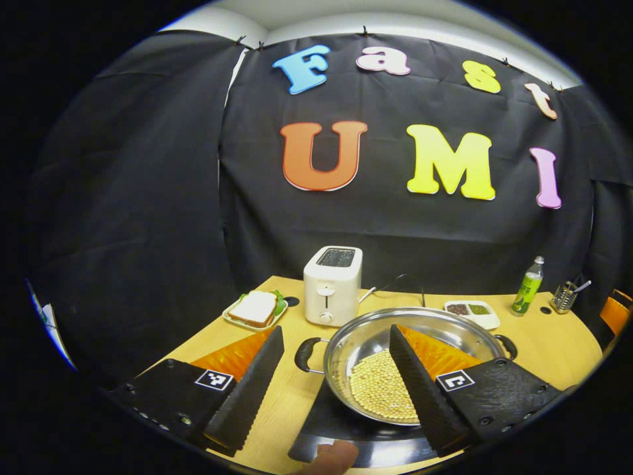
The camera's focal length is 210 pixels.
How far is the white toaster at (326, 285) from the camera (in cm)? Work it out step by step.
Physical span ~ 11.9 cm
Endpoints: (304, 284), (360, 287)
Apparent span = sqrt((360 - 304)**2 + (287 - 284)**2) = 56 px
Distance from the camera = focal length * physical span / apparent span = 210 * 11.9 / 56 = 44.6 cm
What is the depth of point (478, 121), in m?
0.59
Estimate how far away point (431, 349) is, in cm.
10.3
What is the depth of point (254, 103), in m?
0.63
